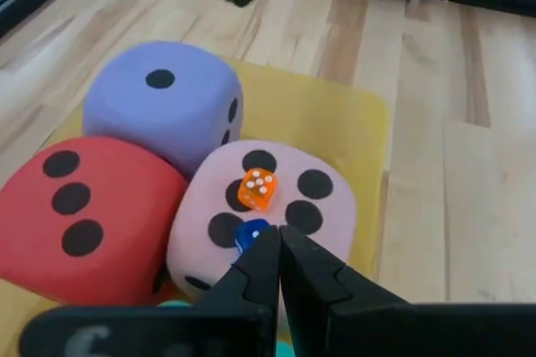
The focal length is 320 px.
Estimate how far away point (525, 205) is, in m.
0.250
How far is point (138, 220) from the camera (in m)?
0.143
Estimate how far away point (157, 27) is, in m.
0.351
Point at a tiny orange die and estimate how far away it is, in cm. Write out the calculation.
Position in the image: (258, 188)
Endpoints: (249, 208), (265, 169)
Apparent size = sqrt((265 - 249)**2 + (208 - 169)**2) = 42 px
True size ~ 1.8 cm
Distance = focal length * true size / apparent size = 320 * 1.8 / 42 = 13.7 cm
